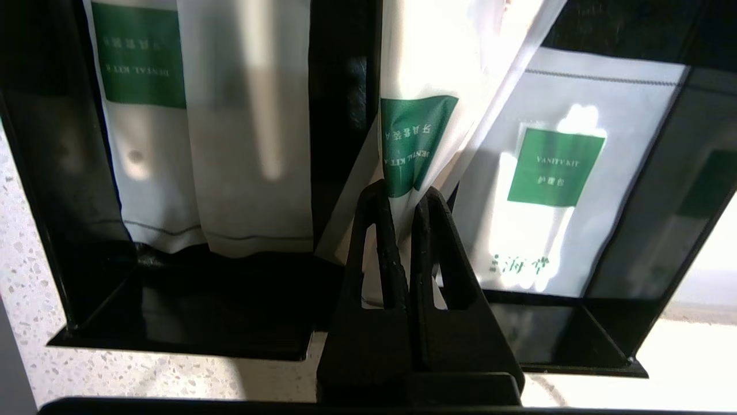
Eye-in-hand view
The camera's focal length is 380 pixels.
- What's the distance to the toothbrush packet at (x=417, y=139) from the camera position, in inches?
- Approx. 4.7 in
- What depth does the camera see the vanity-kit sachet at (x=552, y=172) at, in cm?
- Approx. 13.7 cm
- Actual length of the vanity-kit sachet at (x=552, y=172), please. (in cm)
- Approx. 9.5 cm
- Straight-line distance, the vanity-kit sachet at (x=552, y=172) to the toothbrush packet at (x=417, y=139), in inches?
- Approx. 2.2 in
